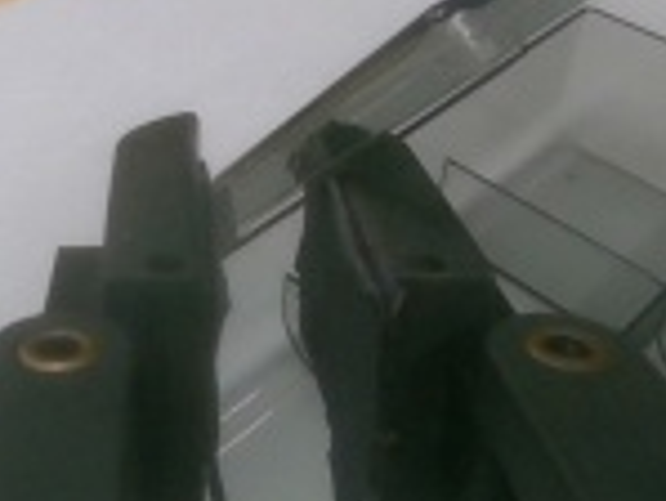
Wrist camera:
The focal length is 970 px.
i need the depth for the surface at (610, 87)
28.2 cm.

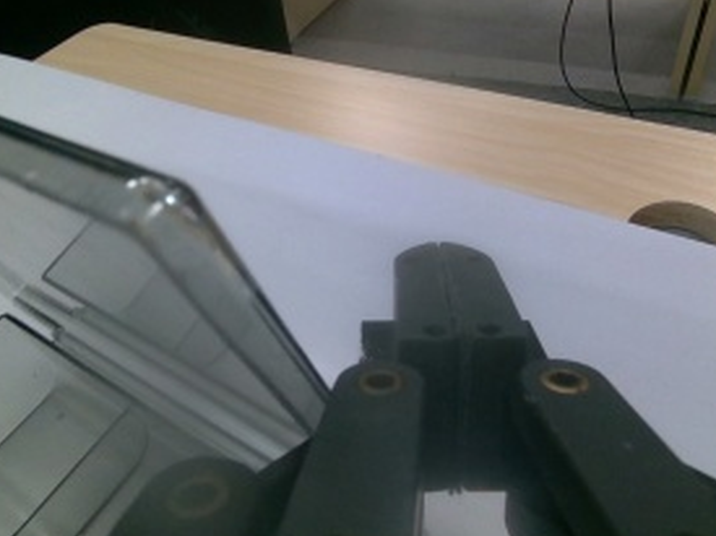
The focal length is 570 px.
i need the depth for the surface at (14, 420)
23.8 cm.

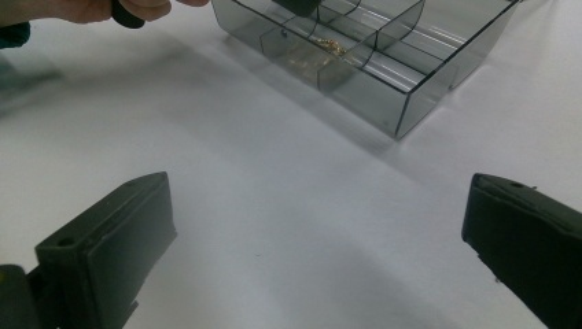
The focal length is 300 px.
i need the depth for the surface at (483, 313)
12.9 cm.

